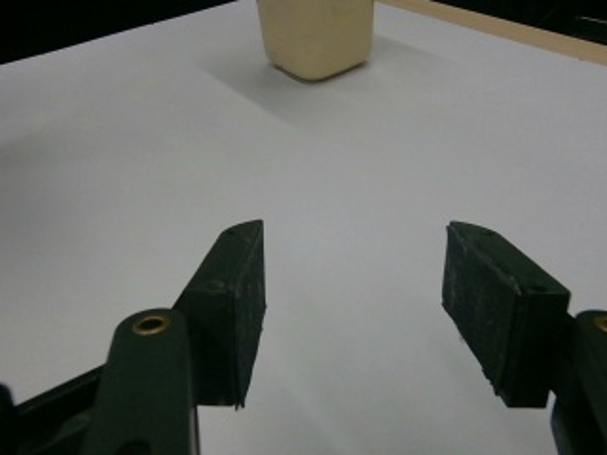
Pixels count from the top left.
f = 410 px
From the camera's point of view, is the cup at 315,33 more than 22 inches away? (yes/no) No
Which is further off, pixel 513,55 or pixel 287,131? Pixel 513,55
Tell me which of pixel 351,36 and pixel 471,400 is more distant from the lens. Pixel 351,36
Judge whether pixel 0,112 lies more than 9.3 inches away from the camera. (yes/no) Yes
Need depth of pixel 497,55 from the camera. 15 inches
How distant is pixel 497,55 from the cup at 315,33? 7 inches
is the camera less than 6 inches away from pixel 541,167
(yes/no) No
